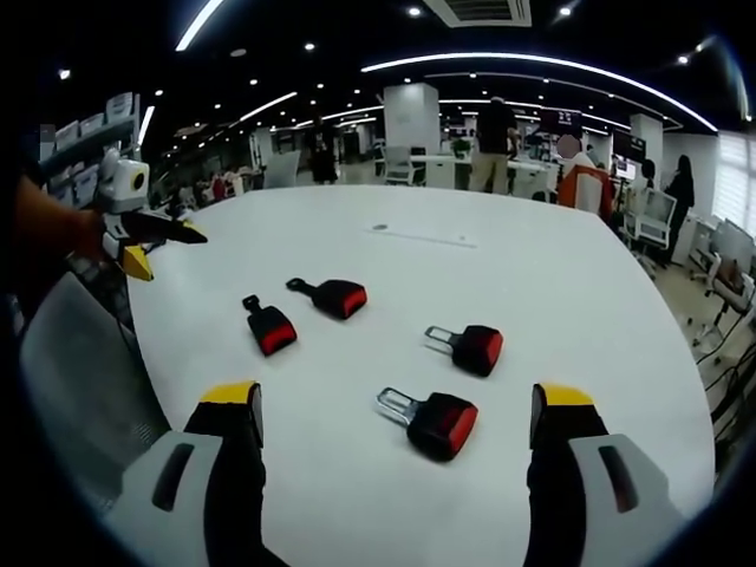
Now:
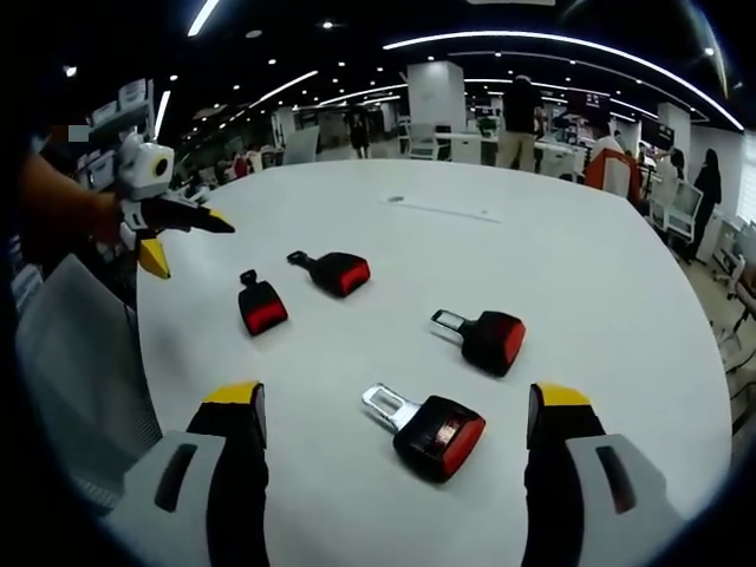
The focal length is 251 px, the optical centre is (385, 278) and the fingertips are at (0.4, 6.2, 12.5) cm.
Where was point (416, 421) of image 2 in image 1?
[422, 414]
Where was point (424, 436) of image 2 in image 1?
[431, 424]
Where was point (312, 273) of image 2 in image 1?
[313, 298]
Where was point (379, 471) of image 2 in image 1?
[393, 458]
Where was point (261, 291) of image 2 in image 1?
[270, 315]
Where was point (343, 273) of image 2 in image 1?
[344, 298]
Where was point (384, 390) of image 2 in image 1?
[393, 393]
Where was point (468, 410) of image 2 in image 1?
[463, 401]
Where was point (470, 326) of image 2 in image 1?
[457, 338]
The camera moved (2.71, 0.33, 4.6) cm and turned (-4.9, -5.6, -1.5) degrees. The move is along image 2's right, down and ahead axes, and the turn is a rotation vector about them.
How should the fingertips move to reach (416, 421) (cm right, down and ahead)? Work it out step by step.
Same point in image 1: (422, 414)
Lens distortion: significant, but it mostly cancels in the depth
With the camera's turn undone = (422, 414) rotated by (4.9, 5.6, 1.5) degrees = (442, 391)
Shift in y = 391 - 421 = -30 px
Pixels from centre = 391 - 278 = 113 px
Depth = (focal length * move down - pixels from centre * move ahead) / shift = (251 * 0.33 - 113 * 4.6) / (-30) = (82.83 - 519.8) / (-30) = -436.97 / (-30) = 14.6 cm
Right of the camera ≈ 2.1 cm
Down from the camera ≈ 9.5 cm
Offset = (right, down, depth) - fingertips = (2.1, 9.5, 14.6) - (0.4, 6.2, 12.5) = (1.7, 3.3, 2.1) cm
Between the fingers? no
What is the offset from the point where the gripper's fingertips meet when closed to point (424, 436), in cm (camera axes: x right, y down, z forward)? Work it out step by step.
Same point in image 1: (431, 424)
Lens distortion: significant, but it mostly cancels in the depth
With the camera's turn undone = (431, 424) rotated by (4.9, 5.6, 1.5) degrees = (451, 401)
Shift in y = 401 - 436 = -35 px
Pixels from centre = 401 - 278 = 123 px
Depth = (focal length * move down - pixels from centre * move ahead) / shift = (251 * 0.33 - 123 * 4.6) / (-35) = (82.83 - 565.8) / (-35) = -482.97 / (-35) = 13.8 cm
Right of the camera ≈ 2.5 cm
Down from the camera ≈ 10.3 cm
Offset = (right, down, depth) - fingertips = (2.5, 10.3, 13.8) - (0.4, 6.2, 12.5) = (2.1, 4.1, 1.3) cm
Between the fingers? no
